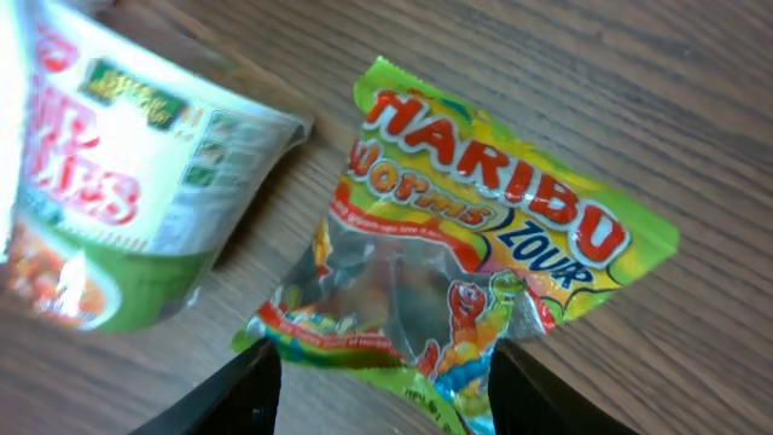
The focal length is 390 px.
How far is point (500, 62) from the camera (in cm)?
18.7
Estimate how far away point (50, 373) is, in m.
0.221
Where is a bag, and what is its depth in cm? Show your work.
Location: (471, 255)
Edges: (405, 397), (527, 144)
Apparent size = sqrt((527 - 405)^2 + (397 - 144)^2) = 281 px
Physical size ≈ 12.1 cm
Depth = focal length * physical size / apparent size = 390 * 12.1 / 281 = 16.8 cm
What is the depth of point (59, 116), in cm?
11.4
